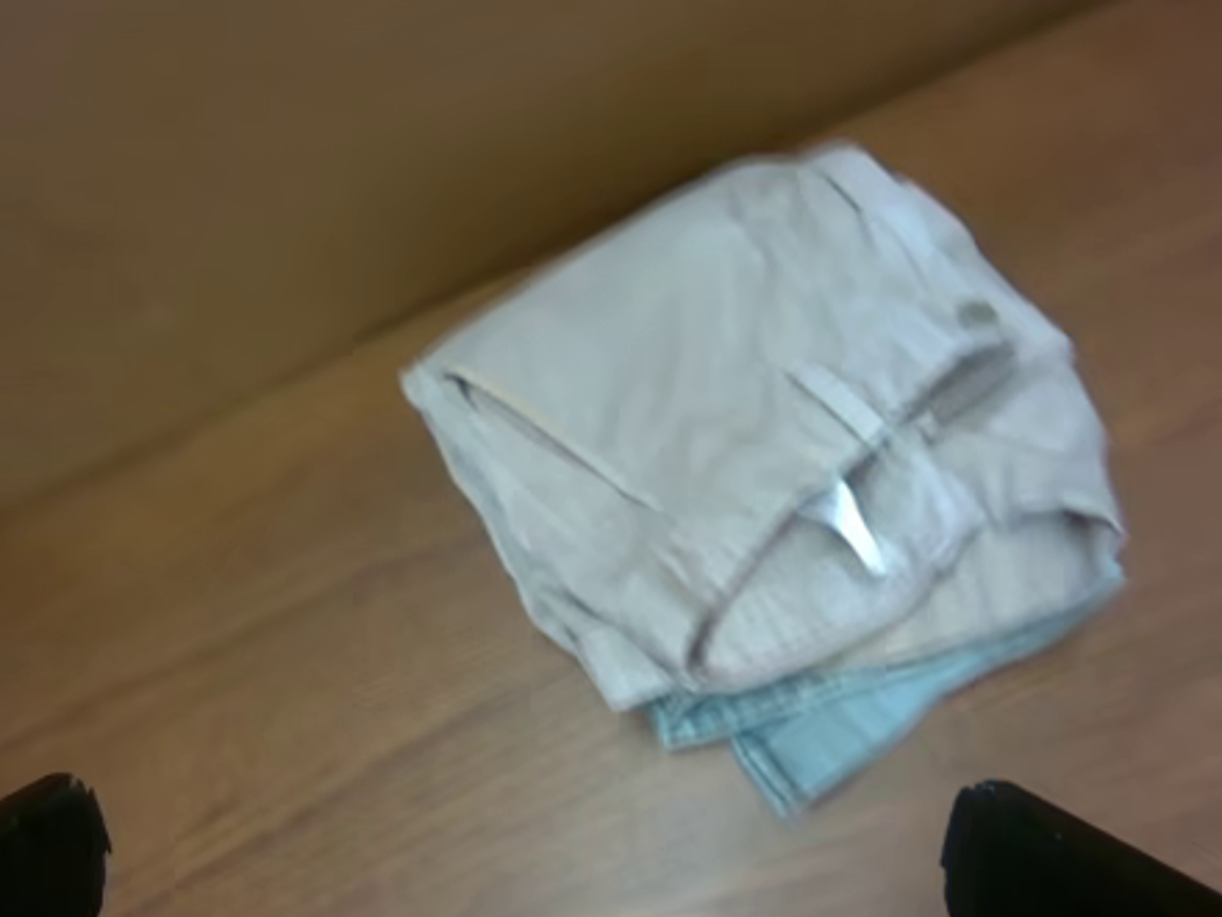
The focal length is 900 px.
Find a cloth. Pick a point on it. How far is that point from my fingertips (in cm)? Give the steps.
Where the fingertips would meet: at (520, 827), depth ≈ 9.5 cm
Cloth: at (762, 418), depth ≈ 41.5 cm
Forward = object depth − fingertip depth = 41.5 − 9.5 = 32.0 cm
Right of the fingertips ≈ 11.1 cm
Down from the fingertips ≈ -7.1 cm
Straight-line distance = √(forward² + right² + down²) = √(32.0² + 11.1² + (-7.1)²) = 34.6 cm
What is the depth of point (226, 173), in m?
0.440
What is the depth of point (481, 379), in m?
0.446
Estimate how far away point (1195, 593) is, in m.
0.414
